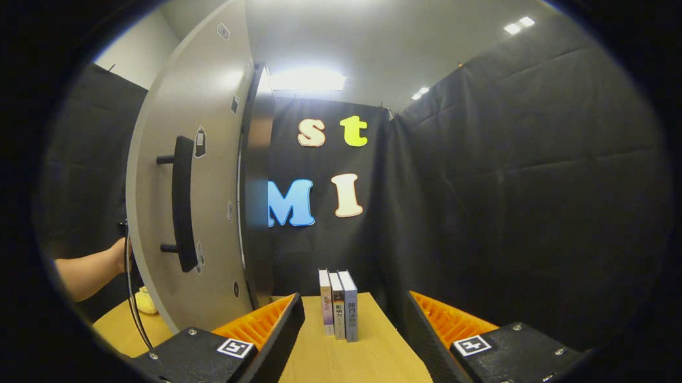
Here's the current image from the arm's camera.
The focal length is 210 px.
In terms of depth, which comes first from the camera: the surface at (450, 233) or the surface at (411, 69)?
the surface at (450, 233)

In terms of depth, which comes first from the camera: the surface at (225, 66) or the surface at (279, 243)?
the surface at (225, 66)

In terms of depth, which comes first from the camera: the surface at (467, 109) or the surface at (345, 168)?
the surface at (467, 109)

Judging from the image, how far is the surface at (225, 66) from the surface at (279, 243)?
39.4 inches

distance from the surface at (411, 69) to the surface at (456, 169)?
92.6 inches

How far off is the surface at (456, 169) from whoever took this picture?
29.7 inches

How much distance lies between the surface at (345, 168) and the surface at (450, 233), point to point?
29.3 inches

